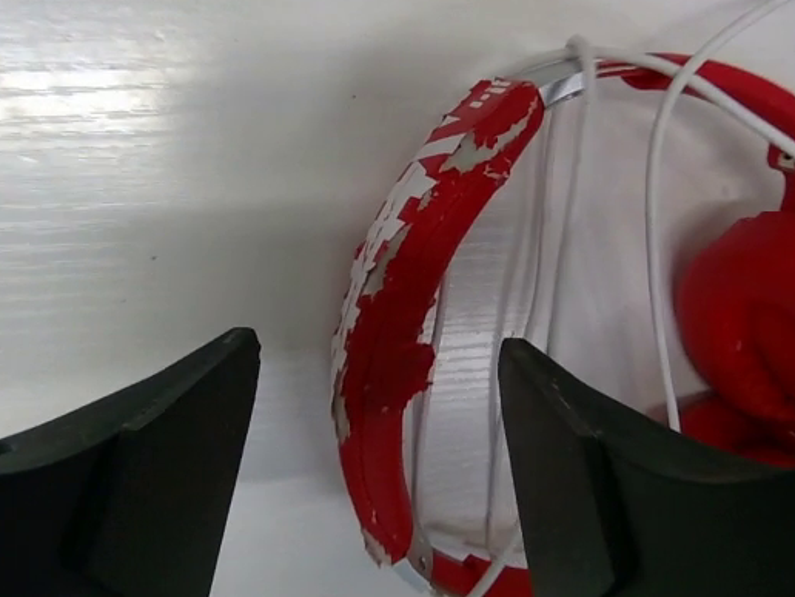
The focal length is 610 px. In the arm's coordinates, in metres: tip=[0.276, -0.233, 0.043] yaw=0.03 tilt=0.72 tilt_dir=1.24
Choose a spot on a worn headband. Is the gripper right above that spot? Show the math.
Worn headband: pixel (407, 290)
Where the gripper would land: (374, 346)
Gap right in the image ≈ 0.006 m
Gap up in the image ≈ 0.016 m
Image right, in the arm's axes = (cos(yaw), sin(yaw)) = (cos(0.03), sin(0.03)) = (1.000, 0.030)
Image up, in the arm's axes = (-sin(yaw), cos(yaw)) = (-0.030, 1.000)
Move = gap right * image right + gap up * image up = 0.006 * (1.000, 0.030) + 0.016 * (-0.030, 1.000) = (0.006, 0.016) m
Goal = tip + move = (0.276, -0.233) + (0.006, 0.016) = (0.282, -0.217) m
Length of the move = sqrt(0.006^2 + 0.016^2) = 0.017 m
Lined up (within 0.02 m)? 0.017 < 0.02, so yes
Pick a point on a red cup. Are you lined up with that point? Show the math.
Red cup: pixel (792, 321)
Where the gripper would land: (374, 346)
Gap right in the image ≈ 0.116 m
Gap up in the image ≈ 0.002 m
Image right, in the arm's axes = (cos(yaw), sin(yaw)) = (cos(0.03), sin(0.03)) = (1.000, 0.030)
Image up, in the arm's axes = (-sin(yaw), cos(yaw)) = (-0.030, 1.000)
Move = gap right * image right + gap up * image up = 0.116 * (1.000, 0.030) + 0.002 * (-0.030, 1.000) = (0.116, 0.005) m
Goal = tip + move = (0.276, -0.233) + (0.116, 0.005) = (0.392, -0.228) m
Length of the move = sqrt(0.116^2 + 0.005^2) = 0.116 m
Lined up (within 0.02 m)? 0.116 >= 0.02, so no
